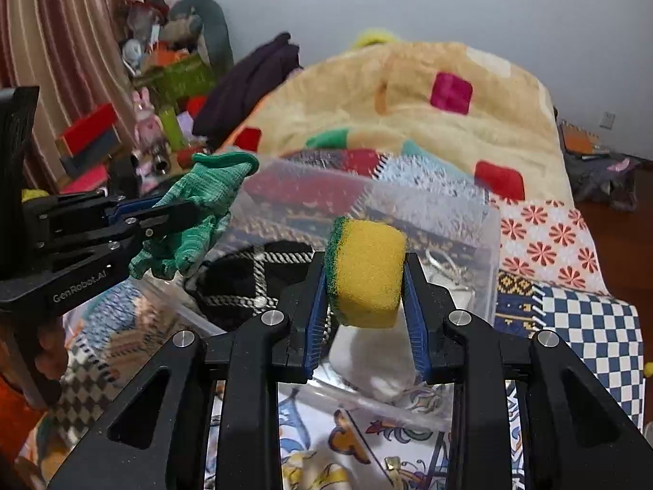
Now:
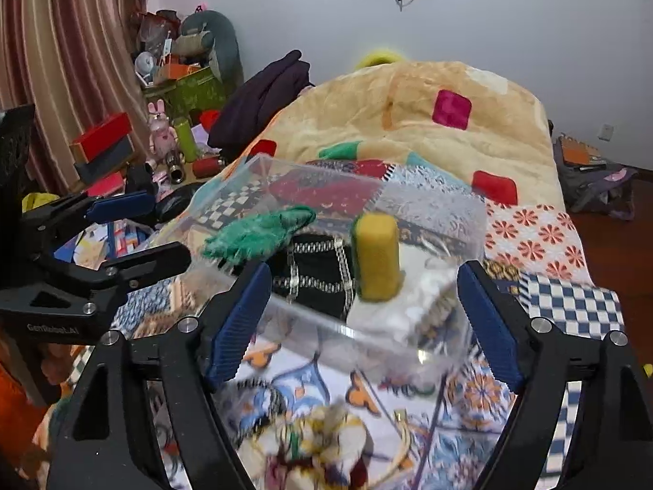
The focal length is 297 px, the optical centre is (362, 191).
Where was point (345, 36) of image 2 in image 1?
[338, 18]
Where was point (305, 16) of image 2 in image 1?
out of view
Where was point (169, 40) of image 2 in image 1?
[156, 27]
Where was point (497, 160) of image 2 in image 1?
[501, 149]
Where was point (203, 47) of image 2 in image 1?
[191, 32]
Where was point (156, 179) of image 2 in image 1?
[140, 171]
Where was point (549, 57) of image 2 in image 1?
[550, 42]
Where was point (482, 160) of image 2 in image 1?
[485, 148]
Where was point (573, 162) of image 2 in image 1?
[575, 151]
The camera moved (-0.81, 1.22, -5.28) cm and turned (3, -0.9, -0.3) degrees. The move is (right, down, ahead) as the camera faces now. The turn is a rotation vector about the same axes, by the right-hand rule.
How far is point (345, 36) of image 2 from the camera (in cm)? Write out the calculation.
In image 1: (338, 18)
Lens distortion: too large to triangulate
Estimated depth ~ 139.1 cm
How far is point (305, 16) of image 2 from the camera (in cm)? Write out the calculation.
In image 1: out of view, so can't triangulate
Estimated depth ~ 137.2 cm
